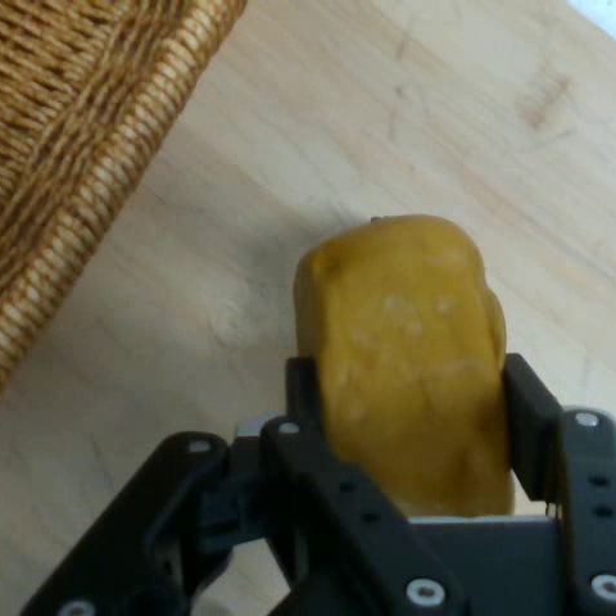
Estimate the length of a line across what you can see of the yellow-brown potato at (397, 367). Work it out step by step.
Physical size ≈ 4.3 cm
Endpoints: (319, 372), (503, 362)
Apparent size = sqrt((503 - 319)^2 + (372 - 362)^2) = 184 px
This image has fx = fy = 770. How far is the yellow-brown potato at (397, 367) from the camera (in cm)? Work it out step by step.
Distance from the camera = focal length * physical size / apparent size = 770 * 4.3 / 184 = 18.0 cm
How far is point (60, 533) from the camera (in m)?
0.23
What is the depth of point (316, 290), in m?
0.19
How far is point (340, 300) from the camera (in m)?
0.18
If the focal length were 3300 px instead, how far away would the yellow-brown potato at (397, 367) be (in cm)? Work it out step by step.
Distance from the camera = focal length * physical size / apparent size = 3300 * 4.3 / 184 = 77.1 cm
